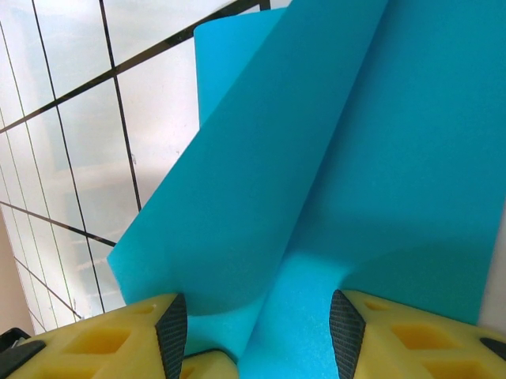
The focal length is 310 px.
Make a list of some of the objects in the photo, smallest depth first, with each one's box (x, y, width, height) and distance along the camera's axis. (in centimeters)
blue paper sheet: [196, 1, 310, 377], 7.4 cm
blue paper sheet: [108, 0, 278, 357], 8.4 cm

